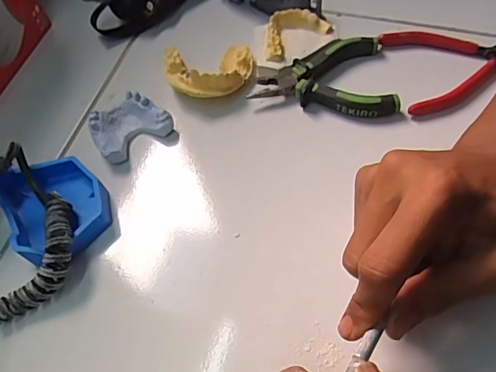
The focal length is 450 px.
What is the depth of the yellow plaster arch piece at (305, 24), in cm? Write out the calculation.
Edges: (265, 60), (331, 24)
Real span ≈ 6.3 cm
Span in the image = √((331 - 265)² + (60 - 24)²) = 75 px
Depth = focal length × real span / span in the image = 450 × 6.3 / 75 = 37.8 cm
